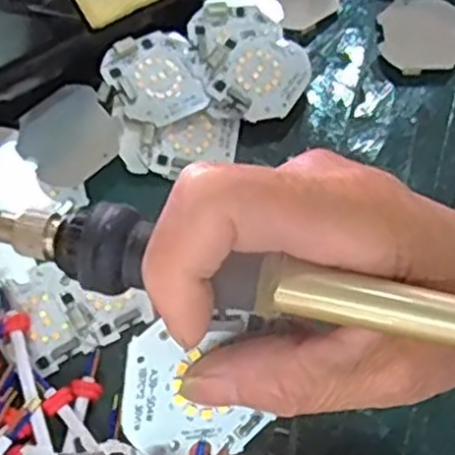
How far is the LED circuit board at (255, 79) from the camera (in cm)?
36.9
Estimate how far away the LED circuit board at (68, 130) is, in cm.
35.7
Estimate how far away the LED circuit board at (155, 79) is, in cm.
35.8
